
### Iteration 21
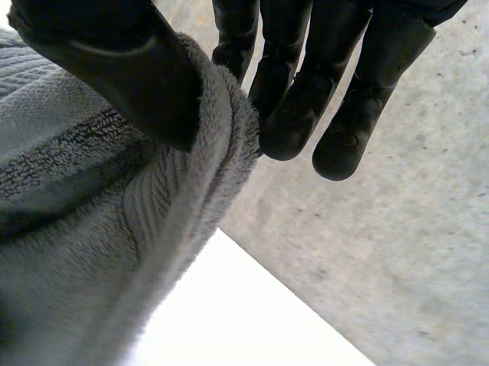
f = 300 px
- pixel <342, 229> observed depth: 61.7 cm
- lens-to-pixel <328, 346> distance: 54.4 cm

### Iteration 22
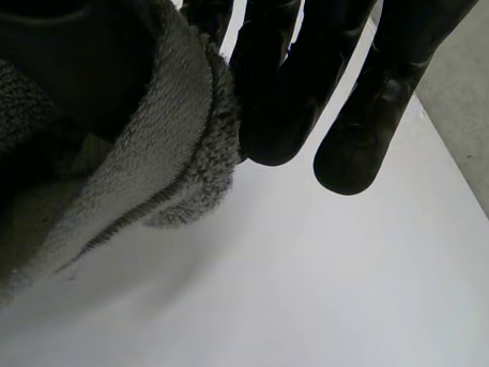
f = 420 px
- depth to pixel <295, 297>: 24.8 cm
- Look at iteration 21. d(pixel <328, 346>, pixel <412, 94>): 49.4 cm
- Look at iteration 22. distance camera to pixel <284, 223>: 27.0 cm
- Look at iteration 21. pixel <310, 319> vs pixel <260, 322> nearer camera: pixel <260, 322>
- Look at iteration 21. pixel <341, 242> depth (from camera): 61.6 cm
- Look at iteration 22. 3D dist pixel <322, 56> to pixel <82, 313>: 12.8 cm
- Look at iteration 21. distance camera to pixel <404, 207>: 57.1 cm
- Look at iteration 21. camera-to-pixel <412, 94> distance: 57.0 cm
